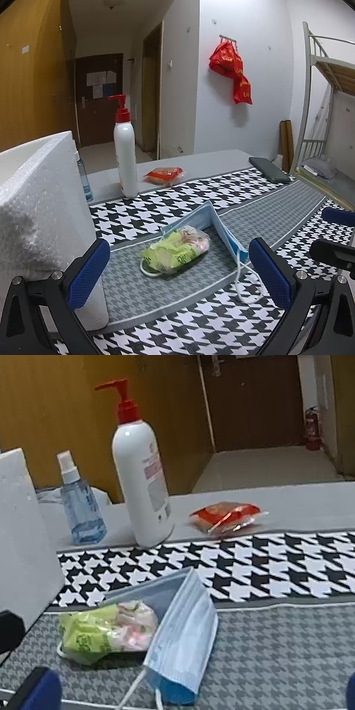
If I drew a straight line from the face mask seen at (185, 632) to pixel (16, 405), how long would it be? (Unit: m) ~1.613 m
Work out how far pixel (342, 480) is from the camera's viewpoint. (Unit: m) Somewhere near 2.536 m.
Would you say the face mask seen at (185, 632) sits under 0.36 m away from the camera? yes
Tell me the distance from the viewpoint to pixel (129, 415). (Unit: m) Depth: 0.374 m.
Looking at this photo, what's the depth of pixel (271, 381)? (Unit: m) Its depth is about 3.441 m.
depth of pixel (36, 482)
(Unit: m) The camera is 1.641 m from pixel (36, 482).
